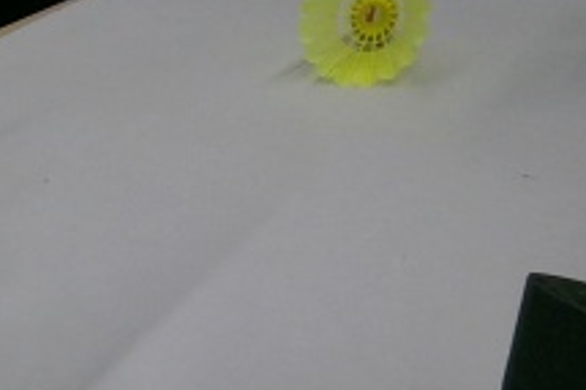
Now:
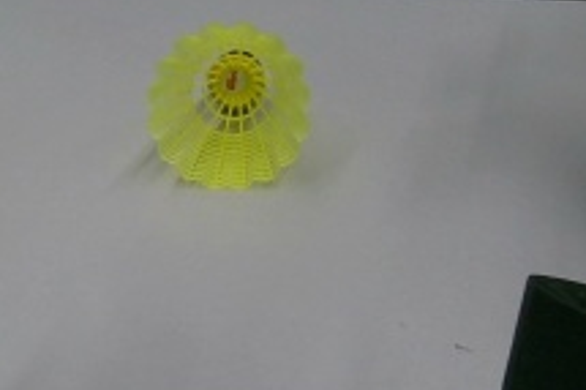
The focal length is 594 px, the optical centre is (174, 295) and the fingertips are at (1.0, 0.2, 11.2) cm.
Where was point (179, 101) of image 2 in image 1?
[326, 21]
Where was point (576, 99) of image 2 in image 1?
out of view
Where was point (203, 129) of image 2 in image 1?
[342, 48]
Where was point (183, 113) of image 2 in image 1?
[329, 30]
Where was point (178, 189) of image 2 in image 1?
[316, 85]
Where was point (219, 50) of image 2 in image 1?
out of view
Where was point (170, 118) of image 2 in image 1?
[317, 31]
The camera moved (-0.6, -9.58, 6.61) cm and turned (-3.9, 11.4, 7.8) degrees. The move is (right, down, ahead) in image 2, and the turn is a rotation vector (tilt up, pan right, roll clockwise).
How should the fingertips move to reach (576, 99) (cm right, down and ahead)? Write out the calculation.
In image 1: out of view, so can't triangulate
Estimated depth ≈ 28.1 cm
Right of the camera ≈ 19.2 cm
Down from the camera ≈ -9.4 cm
From the fingertips = (right, down, depth) − fingertips = (19.2, -9.4, 28.1) − (1.0, 0.2, 11.2) = (18.2, -9.6, 16.9) cm
If I closed now, would that point be between the fingertips? no
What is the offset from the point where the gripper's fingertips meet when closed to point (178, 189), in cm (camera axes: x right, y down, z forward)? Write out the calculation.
In image 1: (316, 85)
Lens distortion: small
With the camera's turn undone = (316, 85) rotated by (3.9, -11.4, -7.8) degrees = (165, 34)
Shift in y = 34 − 189 = -155 px
Pixels from centre = 34 − 295 = -261 px
Depth = (focal length × move down − pixels from centre × move ahead) ÷ shift = (594 × (-9.58) − (-261) × 6.61) ÷ (-155) = (-5690.52 − (-1725.21)) ÷ (-155) = -3965.31 ÷ (-155) = 25.6 cm
Right of the camera = (x − centre x) × depth ÷ focal length = (178 − 174) × 25.6 ÷ 594 = 0.2 cm
Down from the camera = (y − centre y) × depth ÷ focal length = (189 − 295) × 25.6 ÷ 594 = -4.6 cm
From the fingertips = (right, down, depth) − fingertips = (0.2, -4.6, 25.6) − (1.0, 0.2, 11.2) = (-0.8, -4.8, 14.4) cm
If I closed now, would that point be between the fingertips? no
